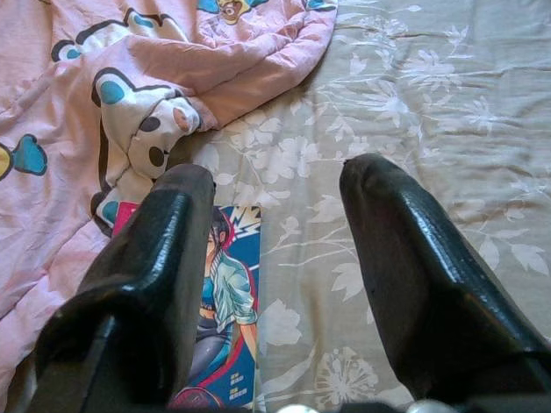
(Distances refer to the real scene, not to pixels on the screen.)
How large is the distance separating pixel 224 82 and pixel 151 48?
0.292ft

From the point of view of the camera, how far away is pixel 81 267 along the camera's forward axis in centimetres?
31.5

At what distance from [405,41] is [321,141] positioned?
25.7 centimetres

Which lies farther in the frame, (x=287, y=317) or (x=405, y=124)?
(x=405, y=124)

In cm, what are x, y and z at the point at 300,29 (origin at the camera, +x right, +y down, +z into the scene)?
(3.7, -26.5, 51.5)

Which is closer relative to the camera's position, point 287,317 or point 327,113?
point 287,317

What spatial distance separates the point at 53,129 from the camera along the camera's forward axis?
36.9 centimetres

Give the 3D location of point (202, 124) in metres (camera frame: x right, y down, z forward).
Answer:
(-0.086, -0.095, 0.402)

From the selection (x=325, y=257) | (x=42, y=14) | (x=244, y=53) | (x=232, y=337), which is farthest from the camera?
(x=42, y=14)

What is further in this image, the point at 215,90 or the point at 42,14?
the point at 42,14

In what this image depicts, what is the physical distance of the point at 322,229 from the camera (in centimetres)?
36.9

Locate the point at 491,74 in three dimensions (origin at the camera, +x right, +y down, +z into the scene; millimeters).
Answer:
(319, -196, 507)

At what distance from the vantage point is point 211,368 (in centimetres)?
28.7

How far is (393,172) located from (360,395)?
0.892ft

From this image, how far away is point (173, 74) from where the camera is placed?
39.9 centimetres

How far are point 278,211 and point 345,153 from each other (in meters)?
0.117

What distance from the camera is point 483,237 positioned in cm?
37.0

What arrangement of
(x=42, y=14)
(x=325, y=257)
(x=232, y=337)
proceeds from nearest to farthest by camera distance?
(x=232, y=337)
(x=325, y=257)
(x=42, y=14)

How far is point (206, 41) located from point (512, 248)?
448 mm

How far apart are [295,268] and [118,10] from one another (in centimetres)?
46.9

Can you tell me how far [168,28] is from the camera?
0.489 metres

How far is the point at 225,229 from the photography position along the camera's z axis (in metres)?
0.350

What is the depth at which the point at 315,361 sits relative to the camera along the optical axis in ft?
0.997
